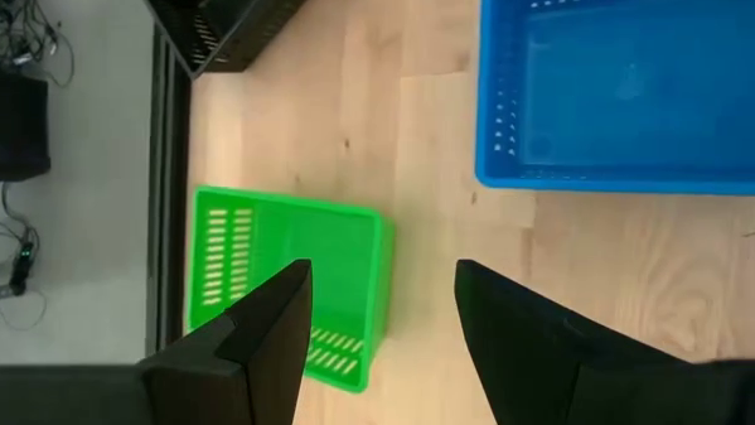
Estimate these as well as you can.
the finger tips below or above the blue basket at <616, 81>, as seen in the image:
below
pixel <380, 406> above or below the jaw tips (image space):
below
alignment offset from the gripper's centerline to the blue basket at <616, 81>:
right by 13.8 cm, up by 4.3 cm
